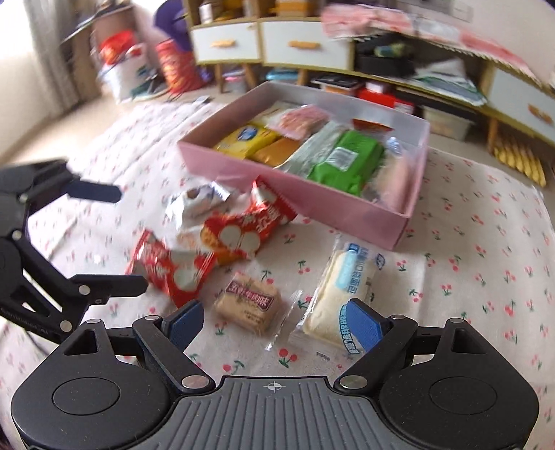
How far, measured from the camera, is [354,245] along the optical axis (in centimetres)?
22.1

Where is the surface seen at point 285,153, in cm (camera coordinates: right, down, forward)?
(0.8, -8.0, 29.4)

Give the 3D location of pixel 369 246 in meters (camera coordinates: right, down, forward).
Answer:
(0.082, 0.019, 0.231)

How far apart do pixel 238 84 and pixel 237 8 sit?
41.8cm

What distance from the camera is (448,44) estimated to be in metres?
0.626

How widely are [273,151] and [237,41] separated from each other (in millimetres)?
1030

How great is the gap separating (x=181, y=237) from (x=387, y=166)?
20.9 cm

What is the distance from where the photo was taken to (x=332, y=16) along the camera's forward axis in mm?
765

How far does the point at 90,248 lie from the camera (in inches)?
9.85

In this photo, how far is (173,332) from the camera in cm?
9.0

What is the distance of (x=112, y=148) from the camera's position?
1.290 ft

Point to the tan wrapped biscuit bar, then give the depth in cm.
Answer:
[247,301], 18.4 cm

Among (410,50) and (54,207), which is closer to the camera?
(54,207)

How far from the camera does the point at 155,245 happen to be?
20.1 cm

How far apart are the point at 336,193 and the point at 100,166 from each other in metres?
0.373

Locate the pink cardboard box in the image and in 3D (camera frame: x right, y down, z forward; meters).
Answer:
[346,214], at (0.059, -0.010, 0.224)

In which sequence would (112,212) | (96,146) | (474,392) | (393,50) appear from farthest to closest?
(393,50), (96,146), (112,212), (474,392)

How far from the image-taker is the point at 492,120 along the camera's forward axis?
0.734 meters

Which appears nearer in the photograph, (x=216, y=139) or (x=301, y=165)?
(x=301, y=165)
